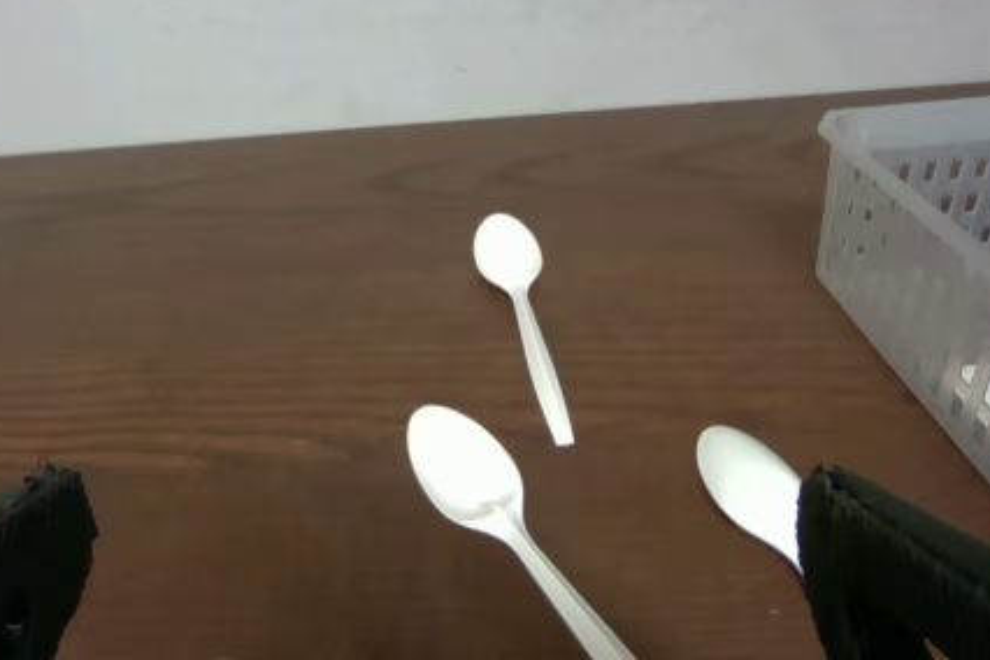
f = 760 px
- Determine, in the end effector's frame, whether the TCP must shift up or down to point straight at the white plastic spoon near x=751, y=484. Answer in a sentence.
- In the tool frame, the vertical direction toward the white plastic spoon near x=751, y=484 is down.
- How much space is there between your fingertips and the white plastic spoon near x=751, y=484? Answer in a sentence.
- The white plastic spoon near x=751, y=484 is located 235 mm from the end effector's fingertips.
